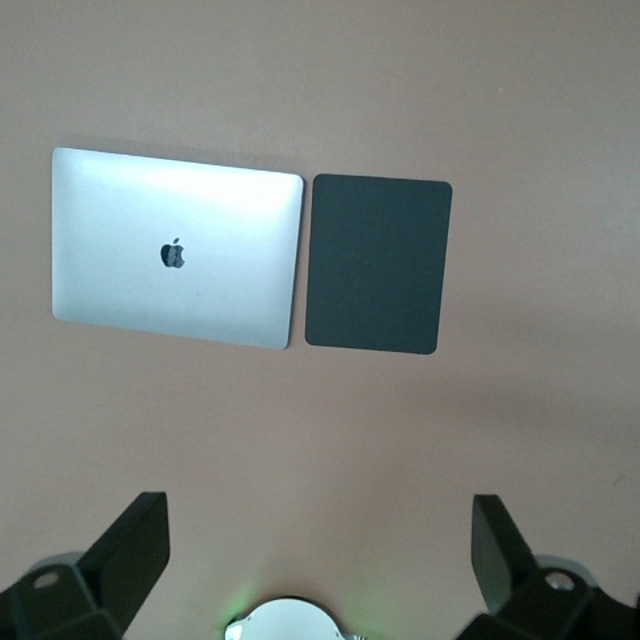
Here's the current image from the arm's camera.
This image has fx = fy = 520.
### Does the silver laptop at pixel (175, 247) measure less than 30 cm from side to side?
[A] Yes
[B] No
[A] Yes

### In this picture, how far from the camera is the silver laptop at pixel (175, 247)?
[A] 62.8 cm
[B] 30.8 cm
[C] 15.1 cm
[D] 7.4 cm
[A] 62.8 cm

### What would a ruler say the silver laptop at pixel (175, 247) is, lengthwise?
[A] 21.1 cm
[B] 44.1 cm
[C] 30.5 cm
[C] 30.5 cm

